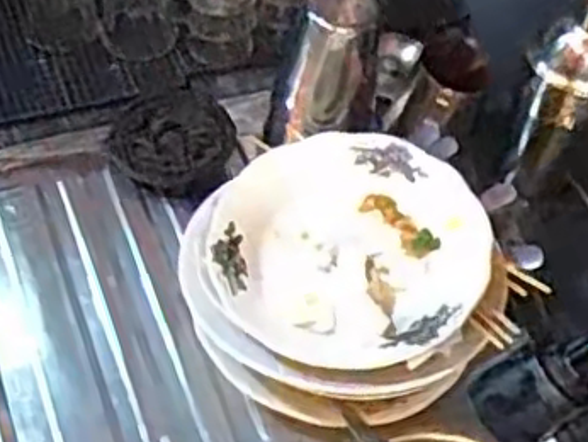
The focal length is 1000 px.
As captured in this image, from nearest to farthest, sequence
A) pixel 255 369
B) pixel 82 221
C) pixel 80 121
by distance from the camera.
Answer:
pixel 255 369, pixel 82 221, pixel 80 121

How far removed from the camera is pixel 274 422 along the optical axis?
0.709 metres

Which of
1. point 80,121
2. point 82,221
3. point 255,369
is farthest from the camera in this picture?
point 80,121

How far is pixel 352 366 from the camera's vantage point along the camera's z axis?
0.641 m

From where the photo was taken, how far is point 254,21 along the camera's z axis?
0.926 meters

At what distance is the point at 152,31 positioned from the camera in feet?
3.039

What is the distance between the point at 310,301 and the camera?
66.2cm

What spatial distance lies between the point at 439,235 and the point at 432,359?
0.302 ft

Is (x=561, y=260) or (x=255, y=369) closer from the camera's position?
(x=255, y=369)

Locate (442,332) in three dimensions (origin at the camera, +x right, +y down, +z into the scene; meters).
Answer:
(0.093, 0.070, 0.644)

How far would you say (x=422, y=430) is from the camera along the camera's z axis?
0.725m

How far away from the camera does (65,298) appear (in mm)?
761

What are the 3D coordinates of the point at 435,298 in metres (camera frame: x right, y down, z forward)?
(0.091, 0.050, 0.663)

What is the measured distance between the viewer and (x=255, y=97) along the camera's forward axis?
91.9 centimetres

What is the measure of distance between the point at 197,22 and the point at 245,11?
0.045 m

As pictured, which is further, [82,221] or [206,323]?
[82,221]

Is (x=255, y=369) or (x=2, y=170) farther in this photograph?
(x=2, y=170)

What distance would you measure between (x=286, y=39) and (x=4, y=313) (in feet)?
1.203

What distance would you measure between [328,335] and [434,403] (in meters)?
0.099

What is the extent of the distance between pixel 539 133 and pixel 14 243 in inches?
17.53

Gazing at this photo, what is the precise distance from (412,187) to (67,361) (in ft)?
0.934

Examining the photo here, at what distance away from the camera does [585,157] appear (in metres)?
0.859

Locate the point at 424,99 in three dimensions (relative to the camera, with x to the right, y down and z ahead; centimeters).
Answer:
(10.9, -10.3, 86.3)
